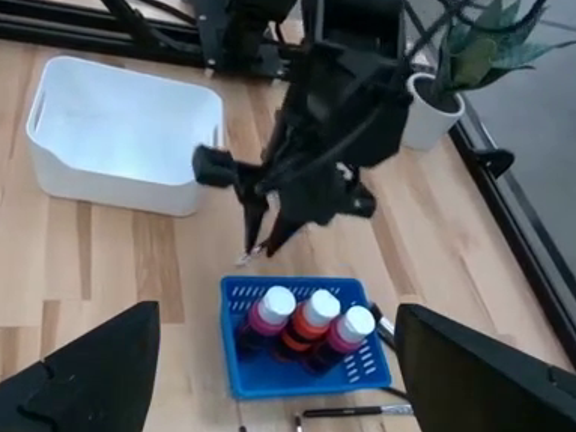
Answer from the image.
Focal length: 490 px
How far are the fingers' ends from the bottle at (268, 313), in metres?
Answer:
About 0.307 m from the bottle at (268, 313).
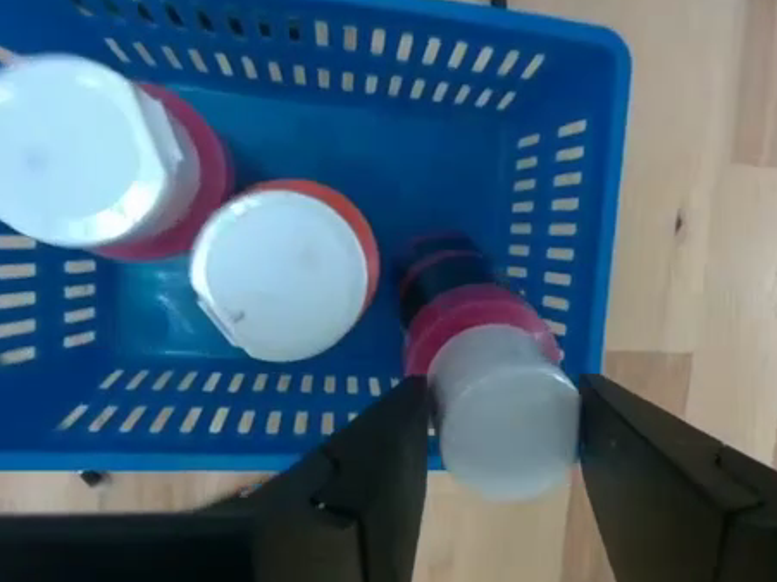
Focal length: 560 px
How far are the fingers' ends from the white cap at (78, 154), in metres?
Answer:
About 0.082 m from the white cap at (78, 154).
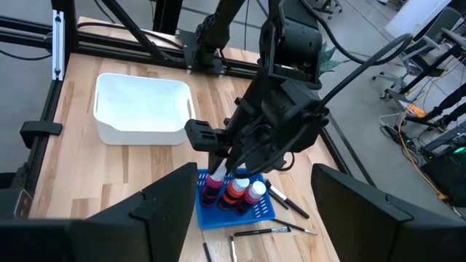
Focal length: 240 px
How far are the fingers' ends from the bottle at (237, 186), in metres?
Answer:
About 0.331 m from the bottle at (237, 186).
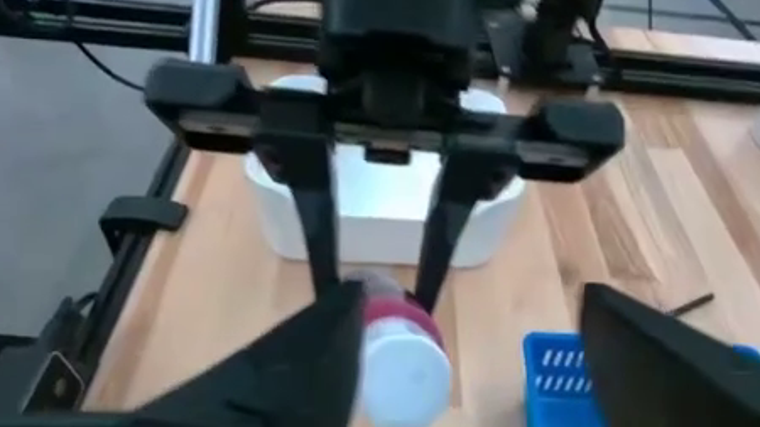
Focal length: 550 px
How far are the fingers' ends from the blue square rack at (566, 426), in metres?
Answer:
About 0.284 m from the blue square rack at (566, 426).
